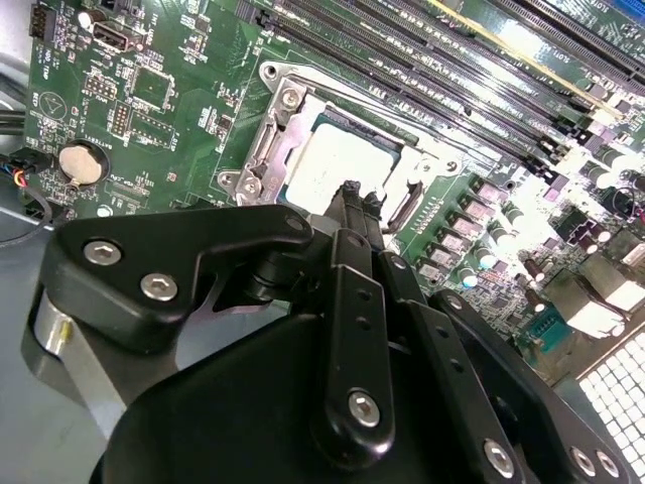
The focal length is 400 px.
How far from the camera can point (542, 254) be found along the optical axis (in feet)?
0.707

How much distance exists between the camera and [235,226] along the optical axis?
98 mm

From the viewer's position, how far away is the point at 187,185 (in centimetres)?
20.1

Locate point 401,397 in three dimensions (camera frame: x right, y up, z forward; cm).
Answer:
(1.6, -3.1, 7.8)

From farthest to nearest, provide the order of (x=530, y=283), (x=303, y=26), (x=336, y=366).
1. (x=530, y=283)
2. (x=303, y=26)
3. (x=336, y=366)

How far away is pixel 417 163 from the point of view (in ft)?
0.608

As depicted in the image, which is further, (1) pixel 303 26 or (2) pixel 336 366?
(1) pixel 303 26

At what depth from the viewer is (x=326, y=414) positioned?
0.196ft

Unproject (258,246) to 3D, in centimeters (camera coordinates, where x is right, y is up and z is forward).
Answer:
(-1.5, -0.2, 9.9)

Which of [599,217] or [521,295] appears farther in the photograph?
[521,295]

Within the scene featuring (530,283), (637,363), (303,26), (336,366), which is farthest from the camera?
(530,283)

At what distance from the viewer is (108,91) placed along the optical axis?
0.585 ft

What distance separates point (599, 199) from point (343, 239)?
15.6 cm

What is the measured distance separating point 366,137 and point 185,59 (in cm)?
8.5

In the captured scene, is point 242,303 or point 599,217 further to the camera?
point 599,217

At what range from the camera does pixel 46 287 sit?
7.0cm

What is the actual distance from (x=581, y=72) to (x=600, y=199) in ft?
0.218

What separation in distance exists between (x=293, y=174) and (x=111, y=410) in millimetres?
138

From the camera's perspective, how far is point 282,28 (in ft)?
0.528

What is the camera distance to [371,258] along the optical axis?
0.416ft

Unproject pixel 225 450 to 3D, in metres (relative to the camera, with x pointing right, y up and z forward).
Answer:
(-0.013, -0.029, 0.055)

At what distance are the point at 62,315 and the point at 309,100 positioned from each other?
5.17 inches
